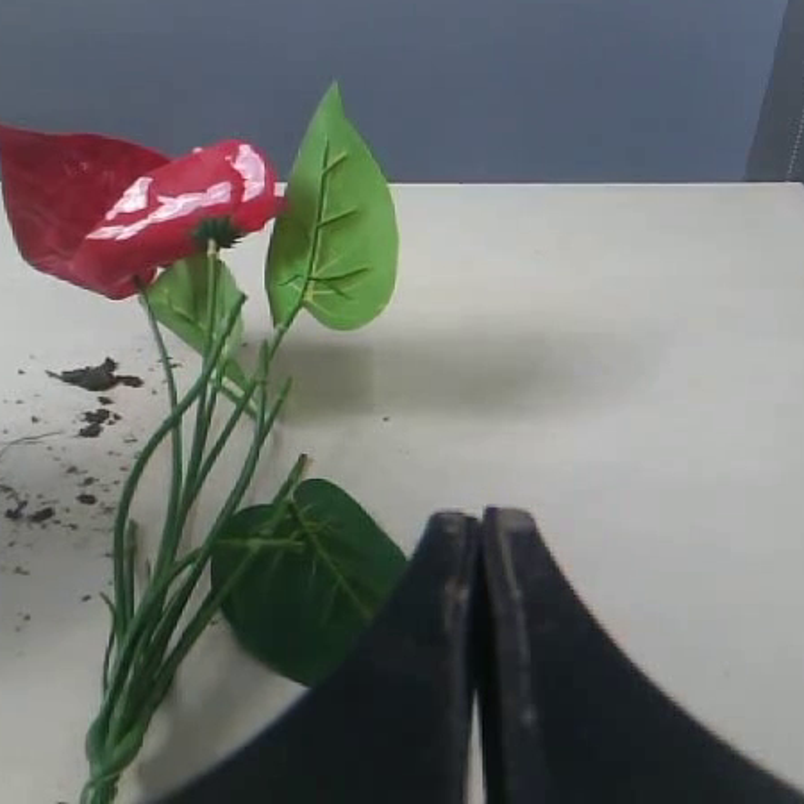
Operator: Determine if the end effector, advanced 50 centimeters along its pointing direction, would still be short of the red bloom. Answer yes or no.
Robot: No
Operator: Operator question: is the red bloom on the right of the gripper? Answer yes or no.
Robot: No
